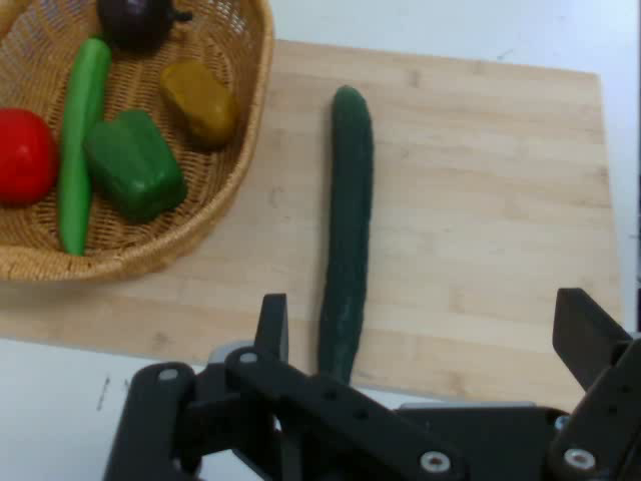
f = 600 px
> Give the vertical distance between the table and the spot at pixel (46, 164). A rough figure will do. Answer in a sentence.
Its height is 0.05 m.
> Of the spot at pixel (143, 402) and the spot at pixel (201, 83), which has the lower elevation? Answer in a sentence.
It's the spot at pixel (201, 83).
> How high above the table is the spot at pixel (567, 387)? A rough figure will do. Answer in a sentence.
It's 0.00 m up.
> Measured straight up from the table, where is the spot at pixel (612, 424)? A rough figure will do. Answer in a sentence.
Its height is 0.37 m.
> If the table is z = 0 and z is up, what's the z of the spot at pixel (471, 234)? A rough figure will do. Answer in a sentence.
Its height is 0.00 m.
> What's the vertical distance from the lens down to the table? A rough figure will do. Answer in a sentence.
It's 0.47 m up.
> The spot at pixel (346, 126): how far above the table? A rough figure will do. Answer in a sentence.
Its height is 0.04 m.
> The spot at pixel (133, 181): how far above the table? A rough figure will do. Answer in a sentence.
Its height is 0.06 m.
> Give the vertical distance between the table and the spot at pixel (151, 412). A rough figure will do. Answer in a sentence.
Its height is 0.35 m.
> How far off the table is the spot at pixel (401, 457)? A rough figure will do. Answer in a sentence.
It's 0.37 m up.
